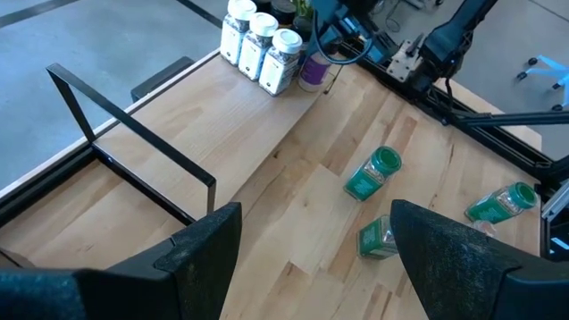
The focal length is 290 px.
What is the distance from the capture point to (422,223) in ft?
0.274

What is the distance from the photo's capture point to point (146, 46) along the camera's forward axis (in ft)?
5.366

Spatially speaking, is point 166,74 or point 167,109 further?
point 166,74

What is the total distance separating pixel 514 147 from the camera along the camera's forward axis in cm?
69.9

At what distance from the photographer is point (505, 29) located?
314.9 cm

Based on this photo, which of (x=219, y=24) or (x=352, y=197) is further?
(x=219, y=24)

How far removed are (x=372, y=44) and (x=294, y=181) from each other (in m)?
0.244

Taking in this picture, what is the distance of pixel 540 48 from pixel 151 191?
423.7cm

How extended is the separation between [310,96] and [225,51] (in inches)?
6.87

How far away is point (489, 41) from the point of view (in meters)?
2.900

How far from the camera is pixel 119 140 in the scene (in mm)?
401

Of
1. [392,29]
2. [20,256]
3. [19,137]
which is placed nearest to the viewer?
[20,256]

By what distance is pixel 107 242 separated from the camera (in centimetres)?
37.4

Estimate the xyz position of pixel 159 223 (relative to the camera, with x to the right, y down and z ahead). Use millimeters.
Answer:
(-174, 89, 402)

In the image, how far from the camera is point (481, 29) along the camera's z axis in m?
2.992

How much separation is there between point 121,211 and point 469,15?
2.233ft

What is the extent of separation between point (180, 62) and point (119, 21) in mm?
1062

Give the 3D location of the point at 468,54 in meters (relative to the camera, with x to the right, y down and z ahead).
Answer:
(1.696, -0.975, 2.637)

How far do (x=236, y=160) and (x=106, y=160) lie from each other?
0.589ft

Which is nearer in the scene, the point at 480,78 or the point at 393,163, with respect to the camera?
the point at 393,163

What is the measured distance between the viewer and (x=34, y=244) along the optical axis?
1.155ft

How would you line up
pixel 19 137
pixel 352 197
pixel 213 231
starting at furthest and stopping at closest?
pixel 19 137
pixel 352 197
pixel 213 231

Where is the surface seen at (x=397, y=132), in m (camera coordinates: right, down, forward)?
(0.248, -0.059, 0.630)
